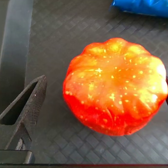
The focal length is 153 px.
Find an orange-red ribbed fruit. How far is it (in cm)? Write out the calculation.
Position in the image: (116, 86)
Opposite edges: (74, 57), (154, 115)
Size in the image = √((154 - 74)² + (115 - 57)²) = 99 px
True size ≈ 7.1 cm
Depth = focal length × true size / size in the image = 153 × 7.1 / 99 = 11.0 cm
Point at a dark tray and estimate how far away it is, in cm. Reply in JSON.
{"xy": [73, 30], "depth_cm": 17.5}
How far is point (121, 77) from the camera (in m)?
0.104
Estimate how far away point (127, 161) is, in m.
0.141
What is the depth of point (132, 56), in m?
0.112
